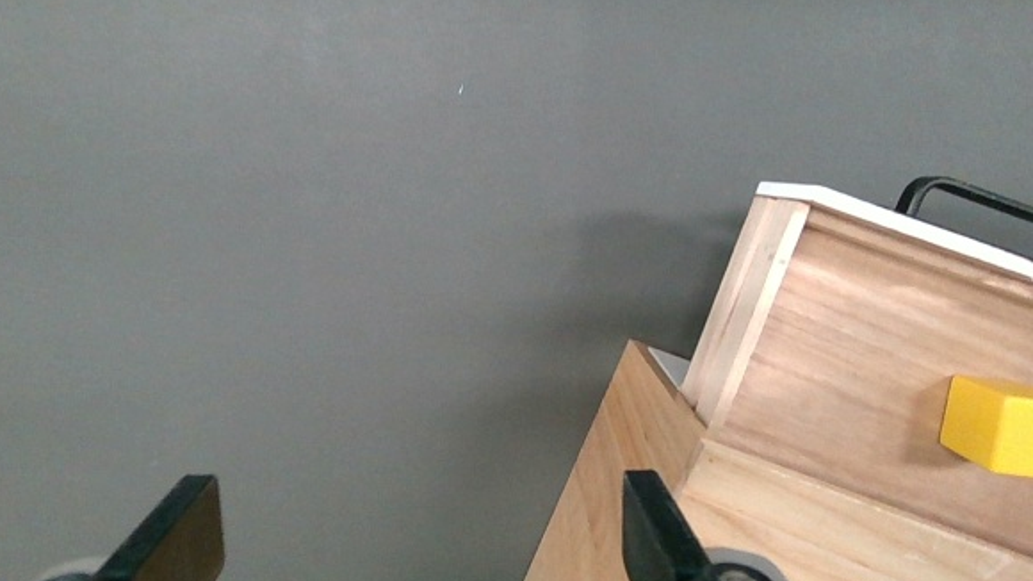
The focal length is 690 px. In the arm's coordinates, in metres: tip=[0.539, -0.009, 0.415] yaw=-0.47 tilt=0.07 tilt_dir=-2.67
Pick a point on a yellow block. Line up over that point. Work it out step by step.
Yellow block: pixel (987, 423)
Spot straight below the gripper: (476, 258)
Offset right in the picture ~ 0.322 m
Offset up in the picture ~ -0.083 m
Picture right, in the arm's axes = (cos(yaw), sin(yaw)) = (cos(-0.47), sin(-0.47)) = (0.892, -0.453)
Picture up, in the arm's axes = (-sin(yaw), cos(yaw)) = (0.453, 0.892)
Move = offset right * picture right + offset up * picture up = 0.322 * (0.892, -0.453) + (-0.083) * (0.453, 0.892) = (0.250, -0.220) m
Target = tip + move = (0.539, -0.009) + (0.250, -0.220) = (0.789, -0.229) m
Distance to move = sqrt(0.250**2 + (-0.220)**2) = 0.333 m
Lined up before the move (within 0.02 m)? 0.333 >= 0.02, so no
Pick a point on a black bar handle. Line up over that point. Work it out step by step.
Black bar handle: pixel (959, 188)
Spot straight below the gripper: (476, 258)
Offset right in the picture ~ 0.301 m
Offset up in the picture ~ 0.062 m
Picture right, in the arm's axes = (cos(yaw), sin(yaw)) = (cos(-0.47), sin(-0.47)) = (0.892, -0.453)
Picture up, in the arm's axes = (-sin(yaw), cos(yaw)) = (0.453, 0.892)
Move = offset right * picture right + offset up * picture up = 0.301 * (0.892, -0.453) + 0.062 * (0.453, 0.892) = (0.297, -0.081) m
Target = tip + move = (0.539, -0.009) + (0.297, -0.081) = (0.836, -0.090) m
Distance to move = sqrt(0.297**2 + (-0.081)**2) = 0.308 m
Lined up before the move (within 0.02 m)? 0.308 >= 0.02, so no
